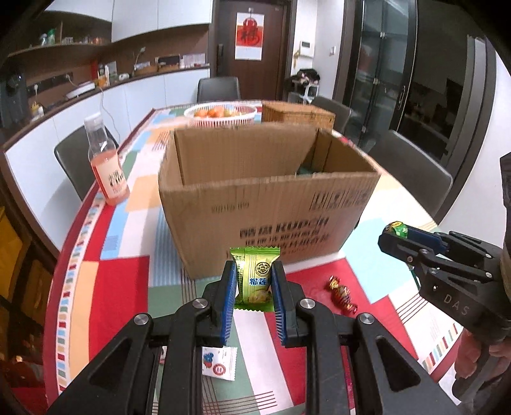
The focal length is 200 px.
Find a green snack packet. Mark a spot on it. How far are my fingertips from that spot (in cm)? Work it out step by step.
Where the fingertips would meet: pixel (252, 268), depth ≈ 13.1 cm
Green snack packet: pixel (252, 261), depth ≈ 11.7 cm
Forward = object depth − fingertip depth = 11.7 − 13.1 = -1.4 cm
Right of the fingertips ≈ 0.0 cm
Down from the fingertips ≈ -0.8 cm
Total distance = √(forward² + right² + down²) = √((-1.4)² + 0.0² + (-0.8)²) = 1.6 cm
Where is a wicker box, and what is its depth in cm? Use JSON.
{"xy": [274, 111], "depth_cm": 58.9}
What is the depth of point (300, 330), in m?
0.067
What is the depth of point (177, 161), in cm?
25.4
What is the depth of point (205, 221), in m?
0.170
